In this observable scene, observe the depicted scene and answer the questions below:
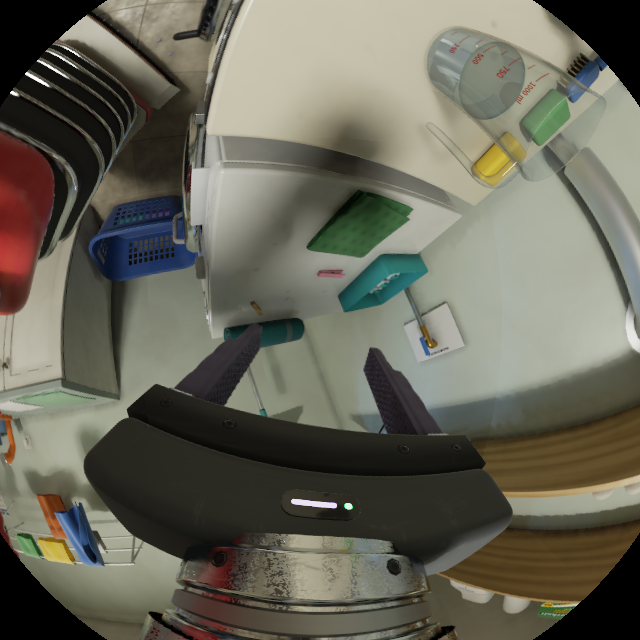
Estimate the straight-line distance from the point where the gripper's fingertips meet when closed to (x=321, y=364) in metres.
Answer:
1.213

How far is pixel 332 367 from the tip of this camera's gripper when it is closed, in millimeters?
1111

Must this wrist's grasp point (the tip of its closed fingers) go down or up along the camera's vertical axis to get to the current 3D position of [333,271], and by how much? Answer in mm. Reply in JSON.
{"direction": "up", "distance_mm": 140}

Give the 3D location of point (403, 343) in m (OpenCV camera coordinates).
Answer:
(0.308, 0.087, 0.814)

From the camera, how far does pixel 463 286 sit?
0.570 meters

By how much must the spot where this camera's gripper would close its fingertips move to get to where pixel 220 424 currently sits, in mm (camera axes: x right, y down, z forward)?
(-26, 7, -144)

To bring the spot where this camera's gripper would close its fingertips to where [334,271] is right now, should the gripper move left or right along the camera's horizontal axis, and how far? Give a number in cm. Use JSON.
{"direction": "right", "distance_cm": 4.0}

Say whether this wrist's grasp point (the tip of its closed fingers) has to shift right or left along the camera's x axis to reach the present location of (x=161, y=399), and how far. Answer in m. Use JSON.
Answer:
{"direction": "left", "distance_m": 0.050}

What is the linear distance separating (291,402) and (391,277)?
36.15 inches

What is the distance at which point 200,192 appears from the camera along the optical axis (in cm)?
28.5

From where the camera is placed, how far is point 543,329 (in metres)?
0.379

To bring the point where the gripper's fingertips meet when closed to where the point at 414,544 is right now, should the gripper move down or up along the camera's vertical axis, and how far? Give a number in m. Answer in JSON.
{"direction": "down", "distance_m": 0.026}

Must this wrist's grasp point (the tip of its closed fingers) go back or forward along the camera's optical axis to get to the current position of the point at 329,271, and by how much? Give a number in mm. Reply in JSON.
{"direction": "forward", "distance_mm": 325}

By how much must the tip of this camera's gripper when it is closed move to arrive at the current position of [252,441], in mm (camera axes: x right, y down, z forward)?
(-15, 10, -147)

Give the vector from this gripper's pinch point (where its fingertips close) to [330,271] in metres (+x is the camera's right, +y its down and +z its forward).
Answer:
(0.030, -0.140, 0.327)

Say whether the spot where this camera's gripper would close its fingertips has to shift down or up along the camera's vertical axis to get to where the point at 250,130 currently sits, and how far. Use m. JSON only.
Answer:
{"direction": "up", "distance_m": 0.207}

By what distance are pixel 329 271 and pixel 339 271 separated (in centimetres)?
3.2

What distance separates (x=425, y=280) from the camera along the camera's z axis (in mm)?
682

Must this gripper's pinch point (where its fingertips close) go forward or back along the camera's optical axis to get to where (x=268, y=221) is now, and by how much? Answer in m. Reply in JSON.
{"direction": "forward", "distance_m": 0.098}
